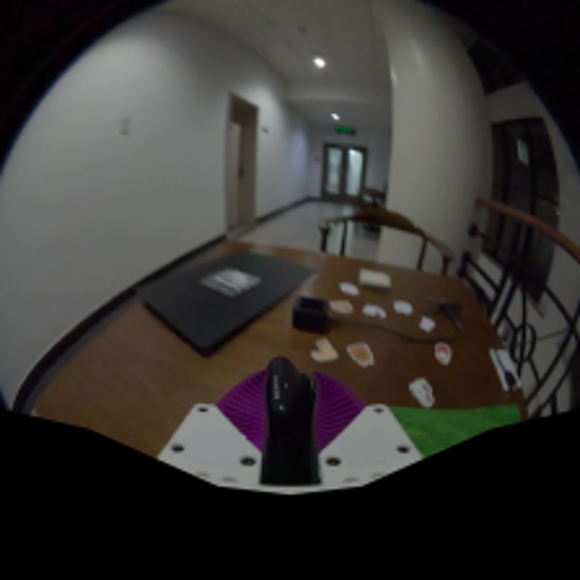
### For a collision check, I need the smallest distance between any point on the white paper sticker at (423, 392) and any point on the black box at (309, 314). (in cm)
14.2 cm

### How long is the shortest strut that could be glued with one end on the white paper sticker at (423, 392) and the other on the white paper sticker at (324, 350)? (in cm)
10.6 cm

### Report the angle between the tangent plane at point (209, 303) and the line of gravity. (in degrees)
89°

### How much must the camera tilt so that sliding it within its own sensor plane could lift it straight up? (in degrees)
30°

